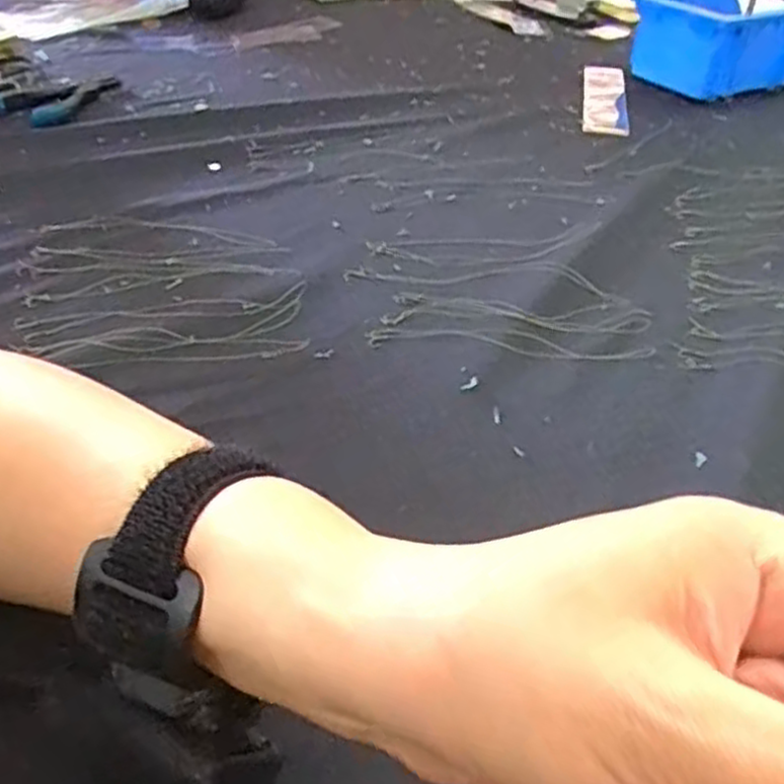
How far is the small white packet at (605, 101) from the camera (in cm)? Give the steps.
Endpoints: (605, 66), (605, 134)
Physical size ~ 6.6 cm
Size in the image = 134 - 66 = 68 px
Focal length ~ 770 px
Distance = focal length * physical size / size in the image = 770 * 6.6 / 68 = 74.7 cm
